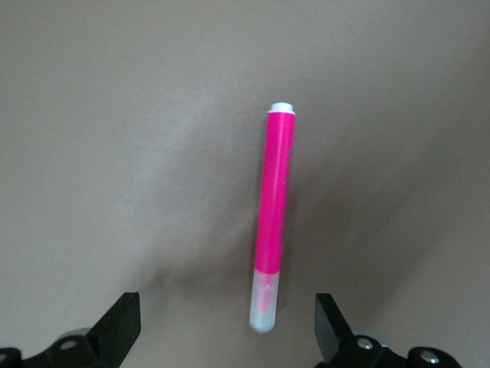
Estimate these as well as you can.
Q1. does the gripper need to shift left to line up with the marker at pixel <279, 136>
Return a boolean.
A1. false

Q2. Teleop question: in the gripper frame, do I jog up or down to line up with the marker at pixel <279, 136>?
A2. up

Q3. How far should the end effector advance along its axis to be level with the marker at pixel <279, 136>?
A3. approx. 6 millimetres

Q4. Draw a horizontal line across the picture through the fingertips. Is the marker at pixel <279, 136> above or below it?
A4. above

